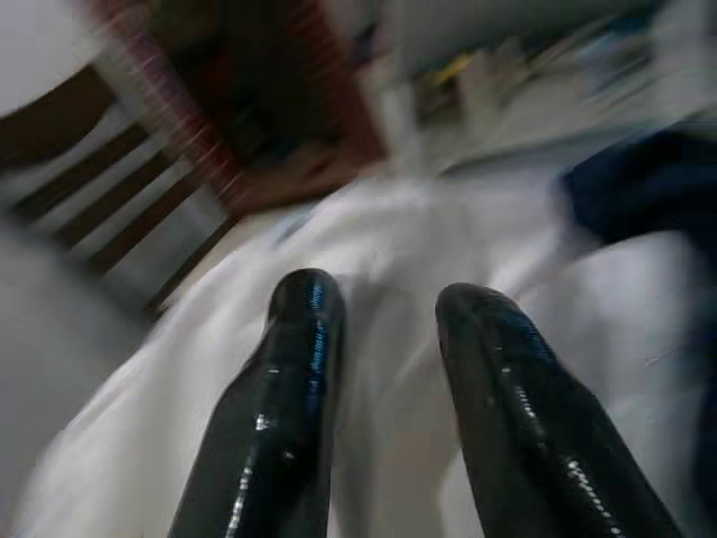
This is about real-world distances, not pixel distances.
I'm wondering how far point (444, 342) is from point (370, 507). approx. 3.4 centimeters
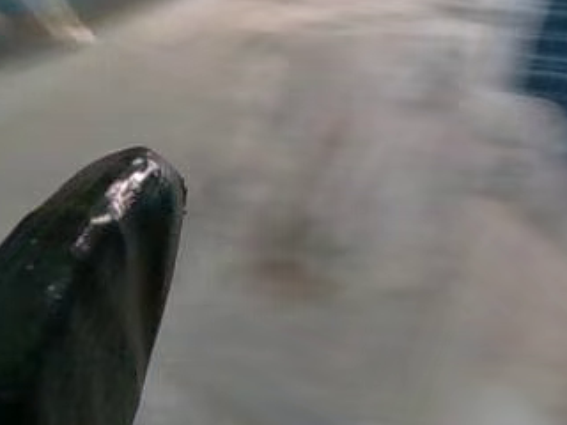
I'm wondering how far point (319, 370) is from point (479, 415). approx. 20.6 centimeters
